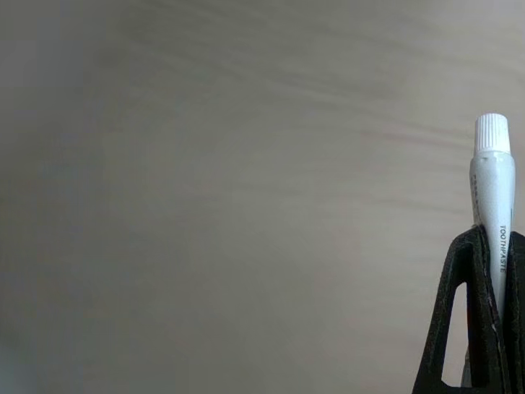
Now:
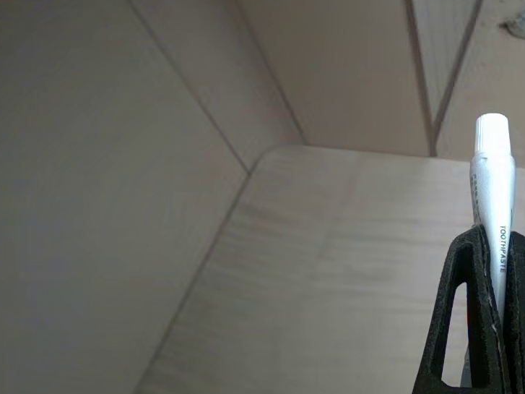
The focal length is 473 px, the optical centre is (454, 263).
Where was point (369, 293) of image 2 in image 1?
[344, 108]
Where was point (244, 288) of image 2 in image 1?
[143, 71]
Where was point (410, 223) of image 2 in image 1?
[413, 24]
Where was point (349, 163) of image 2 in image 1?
out of view
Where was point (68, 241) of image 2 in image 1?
out of view
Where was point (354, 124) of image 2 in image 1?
out of view
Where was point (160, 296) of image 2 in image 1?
out of view
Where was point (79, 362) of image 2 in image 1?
out of view
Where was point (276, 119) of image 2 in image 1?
out of view
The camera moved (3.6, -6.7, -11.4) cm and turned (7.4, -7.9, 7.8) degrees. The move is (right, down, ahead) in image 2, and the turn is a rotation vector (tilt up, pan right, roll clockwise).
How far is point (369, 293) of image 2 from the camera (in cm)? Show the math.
Same point in image 1: (344, 108)
Lens distortion: small
With the camera's turn undone = (344, 108) rotated by (-7.4, 7.9, -7.8) degrees = (398, 187)
Parallax in y = 187 − 293 = -106 px
Pixels from centre = 187 − 263 = -76 px
Depth = (focal length × move down − pixels from centre × move ahead) ÷ parallax = (473 × (-6.7) − (-76) × (-11.4)) ÷ (-106) = (-3169.1 − 866.4) ÷ (-106) = -4035.5 ÷ (-106) = 38.1 cm
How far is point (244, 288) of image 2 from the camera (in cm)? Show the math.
Same point in image 1: (143, 71)
Lens distortion: small
With the camera's turn undone = (143, 71) rotated by (-7.4, 7.9, -7.8) degrees = (222, 185)
Parallax in y = 185 − 288 = -103 px
Pixels from centre = 185 − 263 = -78 px
Depth = (focal length × move down − pixels from centre × move ahead) ÷ parallax = (473 × (-6.7) − (-78) × (-11.4)) ÷ (-103) = (-3169.1 − 889.2) ÷ (-103) = -4058.3 ÷ (-103) = 39.4 cm
